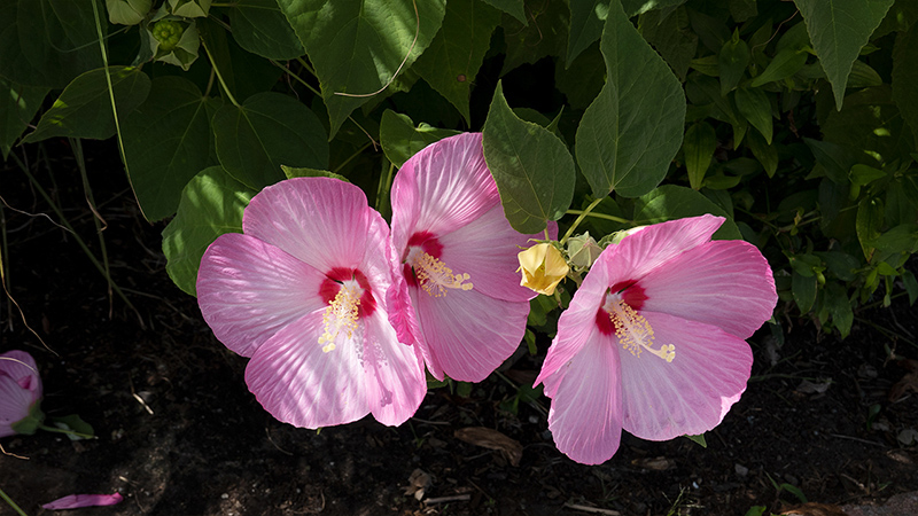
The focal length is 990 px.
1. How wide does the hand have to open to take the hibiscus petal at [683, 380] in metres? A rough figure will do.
0.10
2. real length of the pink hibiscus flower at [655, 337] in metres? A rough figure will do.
0.20
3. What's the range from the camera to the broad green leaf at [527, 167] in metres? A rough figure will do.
0.65
